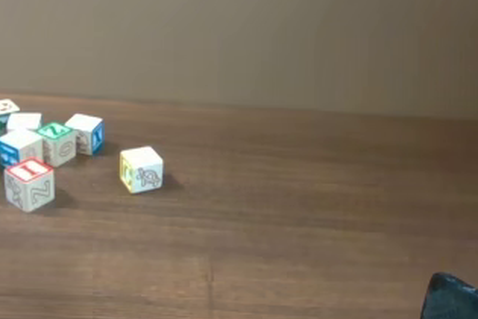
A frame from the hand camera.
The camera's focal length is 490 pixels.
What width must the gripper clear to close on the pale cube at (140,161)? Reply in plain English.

I'd put it at 0.04 m.

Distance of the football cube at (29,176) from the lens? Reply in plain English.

The depth is 0.40 m.

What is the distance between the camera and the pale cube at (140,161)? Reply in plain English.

Depth: 0.44 m.

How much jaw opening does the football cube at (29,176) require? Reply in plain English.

My estimate is 0.04 m.

